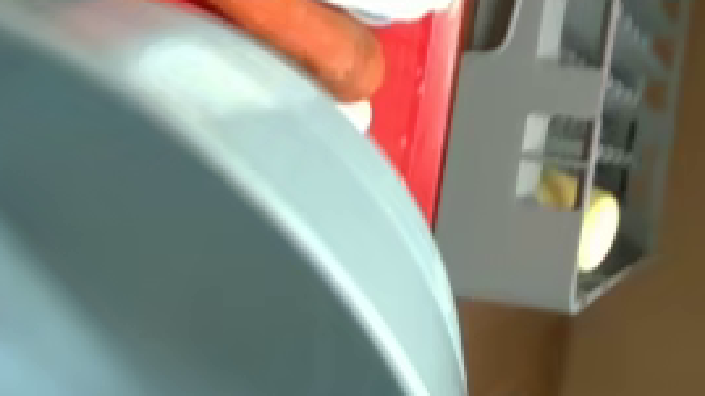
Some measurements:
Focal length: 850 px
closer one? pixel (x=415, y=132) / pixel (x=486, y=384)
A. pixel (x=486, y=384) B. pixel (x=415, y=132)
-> B. pixel (x=415, y=132)
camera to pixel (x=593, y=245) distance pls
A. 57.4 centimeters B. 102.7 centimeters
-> A. 57.4 centimeters
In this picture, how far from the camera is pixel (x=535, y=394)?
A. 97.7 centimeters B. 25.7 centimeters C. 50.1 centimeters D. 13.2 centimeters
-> A. 97.7 centimeters
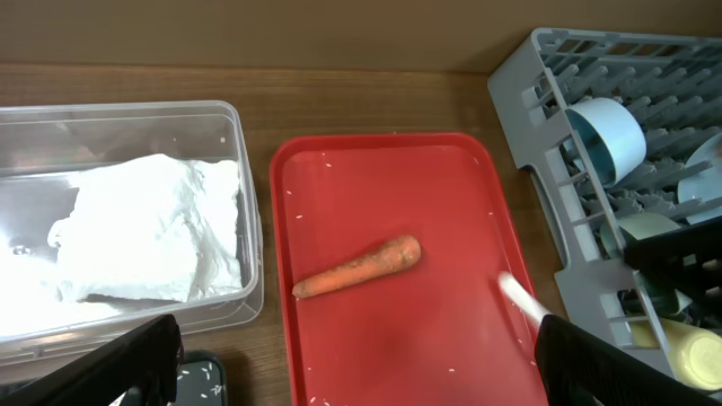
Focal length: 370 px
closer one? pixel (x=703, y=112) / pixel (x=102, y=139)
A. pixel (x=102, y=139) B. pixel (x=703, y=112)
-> A. pixel (x=102, y=139)
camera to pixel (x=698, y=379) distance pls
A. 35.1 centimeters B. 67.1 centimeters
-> A. 35.1 centimeters
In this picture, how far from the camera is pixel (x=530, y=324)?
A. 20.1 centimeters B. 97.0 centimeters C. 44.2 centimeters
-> C. 44.2 centimeters
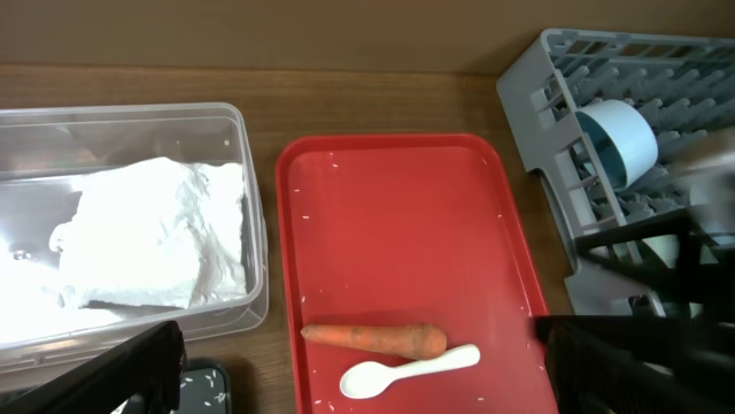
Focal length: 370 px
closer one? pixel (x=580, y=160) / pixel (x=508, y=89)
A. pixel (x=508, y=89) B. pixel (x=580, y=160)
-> B. pixel (x=580, y=160)
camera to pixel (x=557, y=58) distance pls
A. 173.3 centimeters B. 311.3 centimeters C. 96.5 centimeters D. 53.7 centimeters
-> D. 53.7 centimeters
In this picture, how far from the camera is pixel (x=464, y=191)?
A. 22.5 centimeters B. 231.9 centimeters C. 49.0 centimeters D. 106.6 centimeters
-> C. 49.0 centimeters
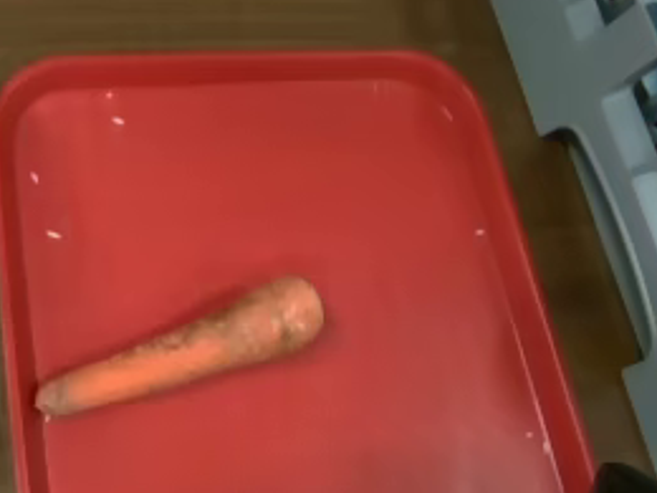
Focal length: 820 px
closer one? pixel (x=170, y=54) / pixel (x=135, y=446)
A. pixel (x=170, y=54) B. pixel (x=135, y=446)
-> B. pixel (x=135, y=446)
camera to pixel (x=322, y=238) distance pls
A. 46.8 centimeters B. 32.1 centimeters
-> A. 46.8 centimeters
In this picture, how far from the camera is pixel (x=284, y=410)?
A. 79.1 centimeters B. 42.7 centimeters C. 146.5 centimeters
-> B. 42.7 centimeters
